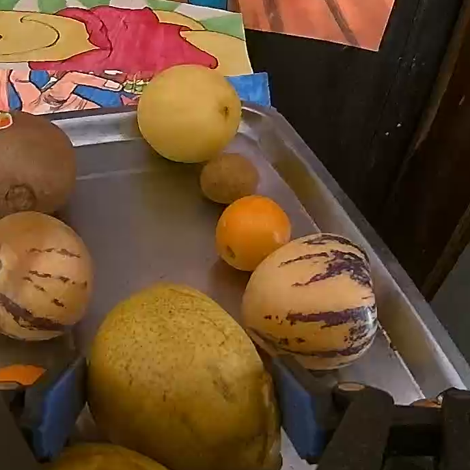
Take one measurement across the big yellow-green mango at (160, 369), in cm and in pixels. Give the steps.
Actual size ≈ 5.7 cm
Edges: (95, 334), (280, 435)
Apparent size = √((280 − 95)² + (435 − 334)²) = 211 px
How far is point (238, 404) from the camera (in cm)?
11.9
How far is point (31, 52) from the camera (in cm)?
39.5
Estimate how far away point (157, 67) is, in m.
0.405
